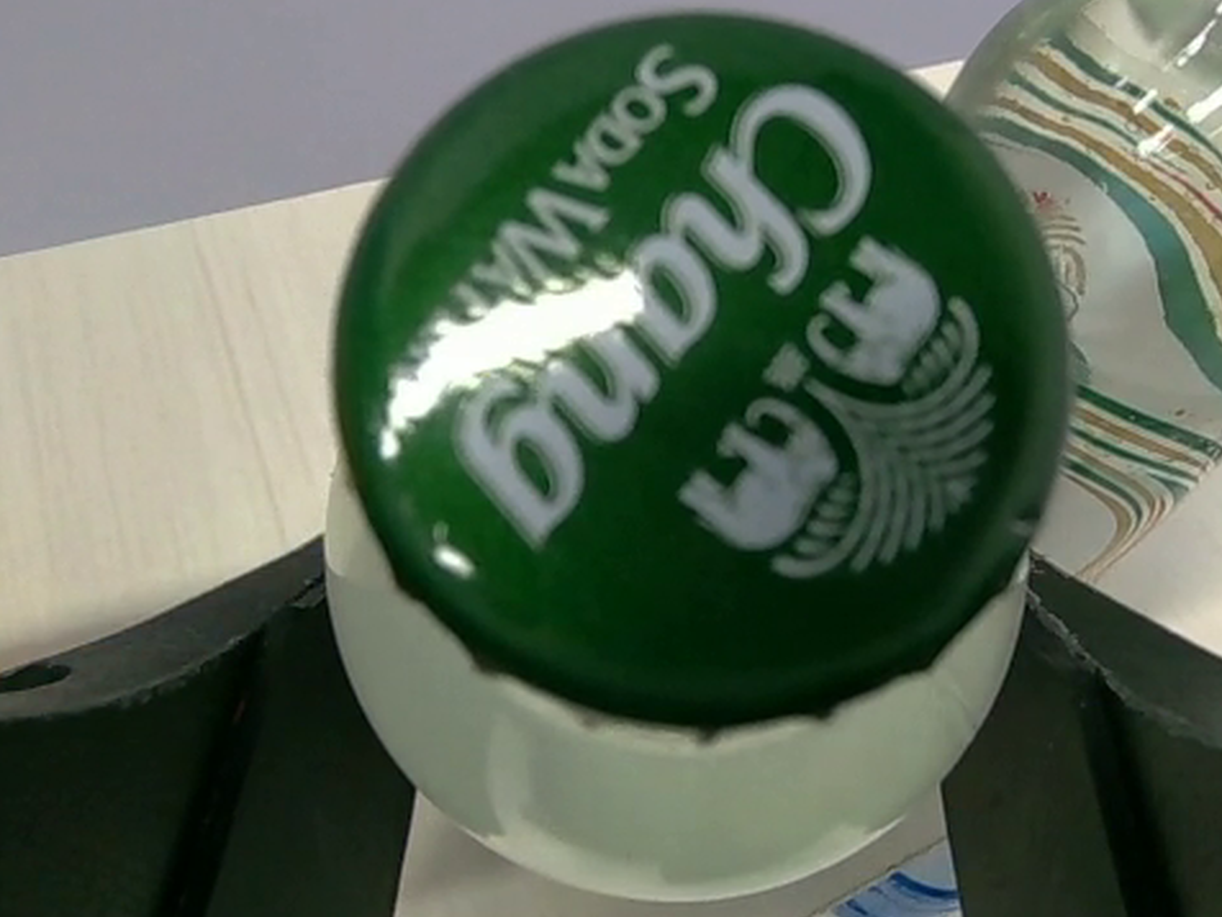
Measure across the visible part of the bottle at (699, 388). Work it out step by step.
Actual size ≈ 7.8 cm
Edge pixels: (678, 901), (716, 15)
Size in pixels = √((716 - 678)² + (901 - 15)²) = 887 px
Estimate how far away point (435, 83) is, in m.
0.361
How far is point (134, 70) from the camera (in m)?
0.317
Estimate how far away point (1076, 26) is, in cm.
14.0
